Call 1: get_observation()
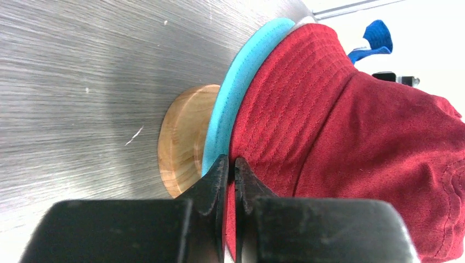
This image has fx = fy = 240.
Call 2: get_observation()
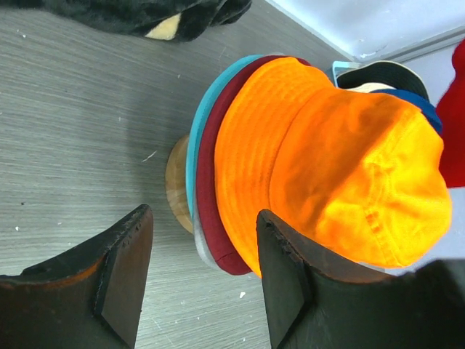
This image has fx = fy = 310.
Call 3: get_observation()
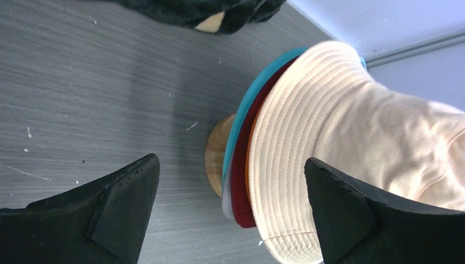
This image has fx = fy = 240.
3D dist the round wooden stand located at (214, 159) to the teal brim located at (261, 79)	156 millimetres
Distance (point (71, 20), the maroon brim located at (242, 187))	265 millimetres
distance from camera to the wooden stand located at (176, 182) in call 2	374 millimetres
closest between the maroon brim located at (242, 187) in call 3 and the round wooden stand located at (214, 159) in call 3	the maroon brim
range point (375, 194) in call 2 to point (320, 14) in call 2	575 millimetres
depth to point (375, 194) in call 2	222 millimetres
